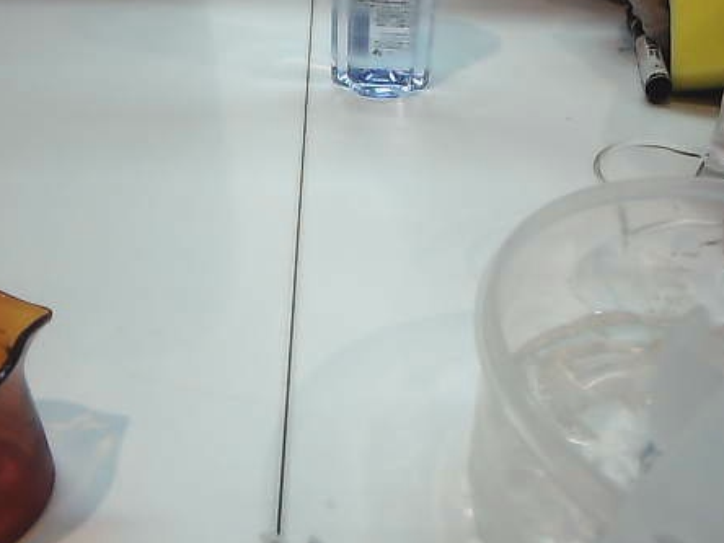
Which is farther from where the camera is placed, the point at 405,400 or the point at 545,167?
the point at 545,167

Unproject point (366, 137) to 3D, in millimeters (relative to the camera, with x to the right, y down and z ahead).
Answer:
(2, -74, 410)

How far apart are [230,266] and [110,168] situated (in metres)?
0.102

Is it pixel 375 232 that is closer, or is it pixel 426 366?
pixel 426 366

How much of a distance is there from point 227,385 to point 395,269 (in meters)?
0.093

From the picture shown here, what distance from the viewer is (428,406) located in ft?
0.856

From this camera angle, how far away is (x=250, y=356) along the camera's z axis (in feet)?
0.907

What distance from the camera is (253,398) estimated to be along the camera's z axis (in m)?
0.260

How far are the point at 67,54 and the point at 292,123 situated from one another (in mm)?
167

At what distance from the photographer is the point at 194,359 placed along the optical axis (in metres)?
0.274

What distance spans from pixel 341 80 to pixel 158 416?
27.2 cm

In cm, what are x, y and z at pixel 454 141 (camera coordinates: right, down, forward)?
(5.1, -7.3, 41.3)

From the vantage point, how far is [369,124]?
1.385 ft

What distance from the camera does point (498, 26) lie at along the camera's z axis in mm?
550

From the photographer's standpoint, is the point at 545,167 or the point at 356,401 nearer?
the point at 356,401

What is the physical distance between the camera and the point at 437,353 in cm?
28.2

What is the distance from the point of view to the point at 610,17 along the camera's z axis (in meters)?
0.576

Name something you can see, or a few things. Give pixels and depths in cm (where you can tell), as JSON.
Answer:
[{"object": "white table", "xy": [80, 178], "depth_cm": 36.5}, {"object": "clear plastic tub", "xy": [685, 423]}]
